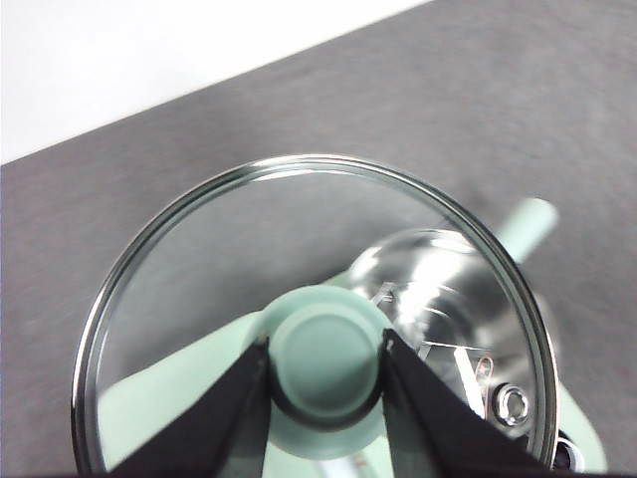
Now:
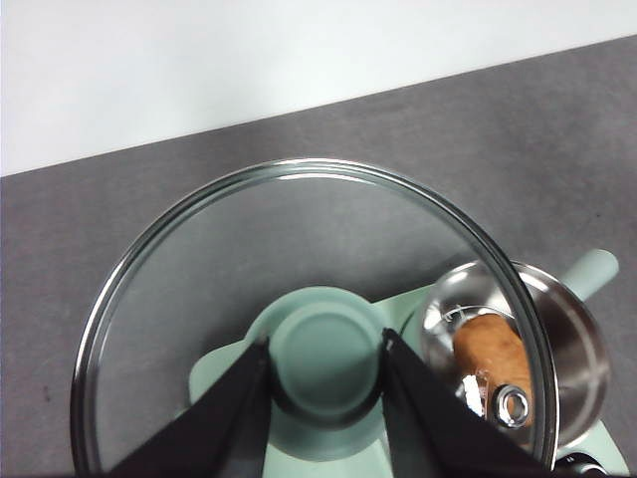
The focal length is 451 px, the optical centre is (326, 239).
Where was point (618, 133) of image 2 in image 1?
[547, 65]
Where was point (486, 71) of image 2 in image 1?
[399, 16]
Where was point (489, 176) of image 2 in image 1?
[415, 133]
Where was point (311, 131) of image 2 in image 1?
[212, 113]
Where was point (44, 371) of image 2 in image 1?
out of view
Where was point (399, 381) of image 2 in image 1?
on the gripper
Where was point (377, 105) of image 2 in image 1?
[284, 71]
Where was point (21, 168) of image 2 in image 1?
out of view
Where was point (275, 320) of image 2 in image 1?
moved
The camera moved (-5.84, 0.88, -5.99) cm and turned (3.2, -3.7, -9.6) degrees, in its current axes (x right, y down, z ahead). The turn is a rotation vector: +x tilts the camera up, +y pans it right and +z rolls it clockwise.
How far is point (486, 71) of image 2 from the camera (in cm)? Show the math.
In image 1: (399, 16)
Lens distortion: small
Without the rotation = (399, 16) rotated by (-3.2, 3.7, 9.6) degrees = (461, 61)
Parallax in x = 461 - 486 = -25 px
Pixels from centre = 461 - 326 = 135 px
Depth = (focal length * move right - pixels from centre * move ahead) / parallax = (451 * (-5.84) - 135 * (-5.99)) / (-25) = (-2633.84 - (-808.65)) / (-25) = -1825.19 / (-25) = 73.0 cm
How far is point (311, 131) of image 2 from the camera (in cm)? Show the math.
In image 1: (212, 113)
Lens distortion: small
Without the rotation = (212, 113) rotated by (-3.2, 3.7, 9.6) degrees = (264, 127)
Parallax in x = 264 - 311 = -47 px
Pixels from centre = 264 - 326 = -62 px
Depth = (focal length * move right - pixels from centre * move ahead) / parallax = (451 * (-5.84) - (-62) * (-5.99)) / (-47) = (-2633.84 - 371.38) / (-47) = -3005.22 / (-47) = 63.9 cm
